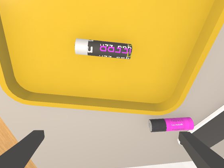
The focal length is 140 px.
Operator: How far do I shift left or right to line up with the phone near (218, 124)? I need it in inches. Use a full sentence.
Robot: Lining my fingers up with the phone near (218, 124) takes a sideways move of 7.5 inches right.
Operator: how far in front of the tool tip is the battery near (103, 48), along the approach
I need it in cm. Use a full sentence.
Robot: Along the tool axis, the battery near (103, 48) sits beyond the tool tip by 7.3 centimetres.
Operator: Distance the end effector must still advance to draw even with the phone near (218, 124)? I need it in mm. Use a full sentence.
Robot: The forward offset of the phone near (218, 124) from the gripper's fingertips along the tool axis is 133 millimetres.
